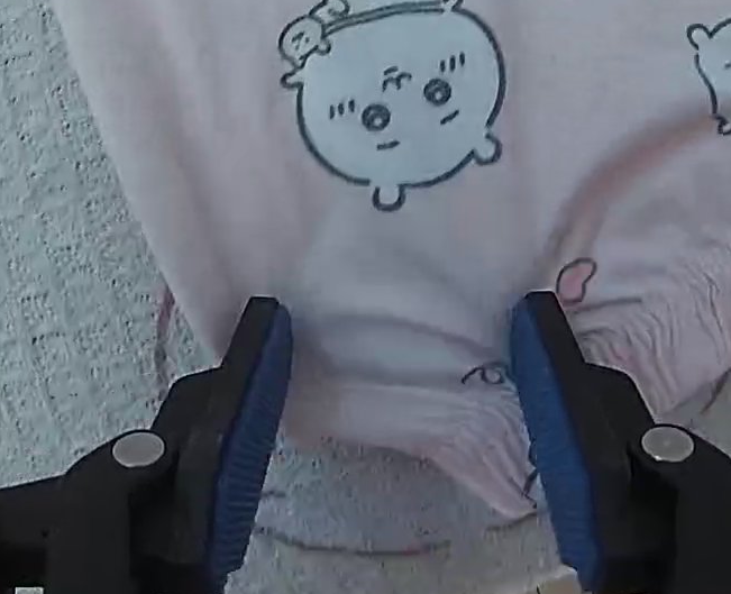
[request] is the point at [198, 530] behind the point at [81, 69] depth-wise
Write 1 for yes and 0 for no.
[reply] 0
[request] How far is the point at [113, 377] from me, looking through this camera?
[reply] 15.5 centimeters
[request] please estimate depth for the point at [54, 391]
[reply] 15.4 centimeters
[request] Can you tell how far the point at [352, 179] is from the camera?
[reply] 13.6 centimeters
